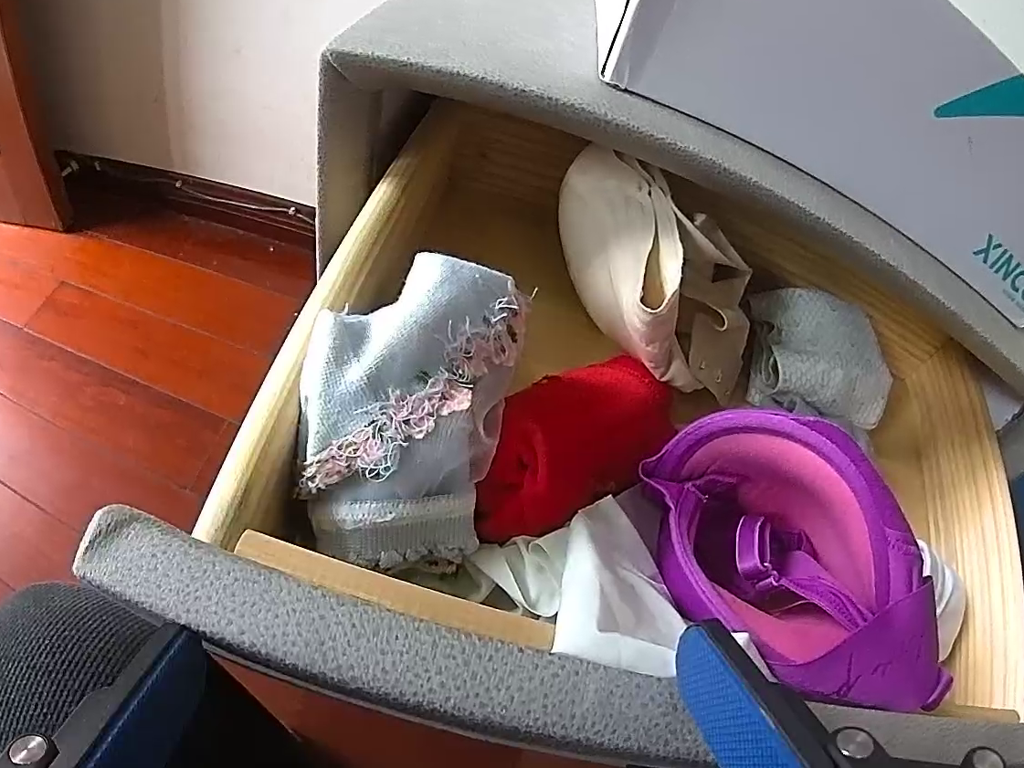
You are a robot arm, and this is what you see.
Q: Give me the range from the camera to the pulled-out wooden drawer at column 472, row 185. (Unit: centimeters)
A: 32.2
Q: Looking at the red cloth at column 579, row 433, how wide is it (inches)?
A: 1.9
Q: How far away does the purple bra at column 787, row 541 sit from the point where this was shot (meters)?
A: 0.198
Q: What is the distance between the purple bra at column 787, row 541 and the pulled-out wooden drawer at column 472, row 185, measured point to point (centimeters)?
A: 26.9
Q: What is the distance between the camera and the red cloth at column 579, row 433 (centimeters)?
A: 19.4
